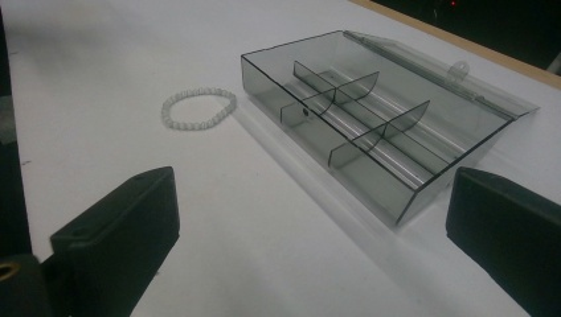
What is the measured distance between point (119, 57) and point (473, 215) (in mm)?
365

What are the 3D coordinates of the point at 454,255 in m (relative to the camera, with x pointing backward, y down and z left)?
(-0.178, 0.061, -0.108)

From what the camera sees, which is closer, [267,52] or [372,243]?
[372,243]

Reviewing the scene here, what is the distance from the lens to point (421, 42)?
406 mm

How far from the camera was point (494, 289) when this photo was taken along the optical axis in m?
0.164

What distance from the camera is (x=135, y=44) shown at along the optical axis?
0.352 metres

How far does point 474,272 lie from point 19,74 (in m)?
0.424

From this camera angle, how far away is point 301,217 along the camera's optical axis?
190 millimetres

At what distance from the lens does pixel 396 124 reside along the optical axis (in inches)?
9.36

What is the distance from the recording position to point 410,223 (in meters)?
0.192

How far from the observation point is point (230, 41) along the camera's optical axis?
0.374 m

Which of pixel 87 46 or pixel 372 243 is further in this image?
pixel 87 46

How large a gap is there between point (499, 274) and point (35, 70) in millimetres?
398

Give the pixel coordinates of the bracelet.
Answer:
[199,107]

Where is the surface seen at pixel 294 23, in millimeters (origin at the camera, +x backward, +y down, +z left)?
(-432, -204, -21)

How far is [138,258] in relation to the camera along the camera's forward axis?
0.223ft

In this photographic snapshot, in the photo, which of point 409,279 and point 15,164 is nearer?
point 409,279

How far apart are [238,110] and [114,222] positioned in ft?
0.710
